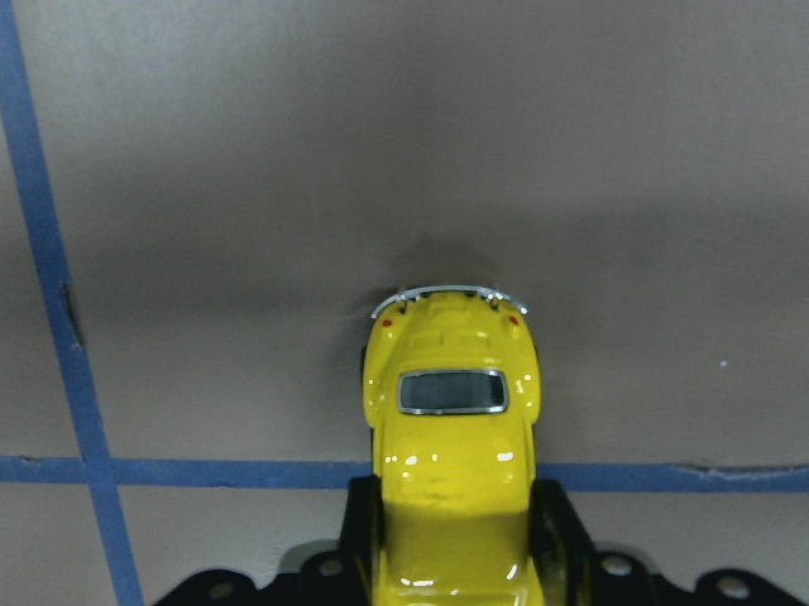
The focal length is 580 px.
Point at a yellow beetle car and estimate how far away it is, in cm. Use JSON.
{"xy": [450, 369], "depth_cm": 14.2}
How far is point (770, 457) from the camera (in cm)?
17.1
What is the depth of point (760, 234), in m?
0.152
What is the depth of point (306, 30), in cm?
14.7
